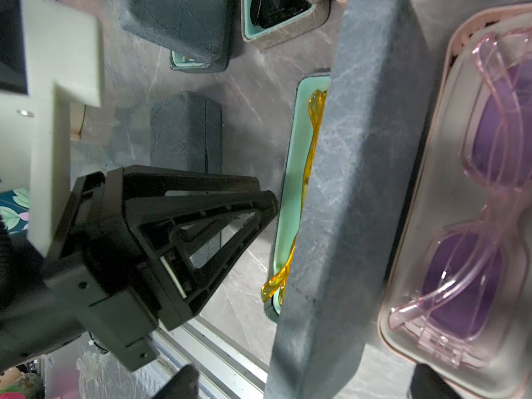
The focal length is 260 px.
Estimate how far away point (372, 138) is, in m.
0.087
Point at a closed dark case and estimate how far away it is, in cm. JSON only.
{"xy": [187, 134], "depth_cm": 21.2}
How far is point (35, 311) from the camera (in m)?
0.121
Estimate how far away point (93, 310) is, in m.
0.114
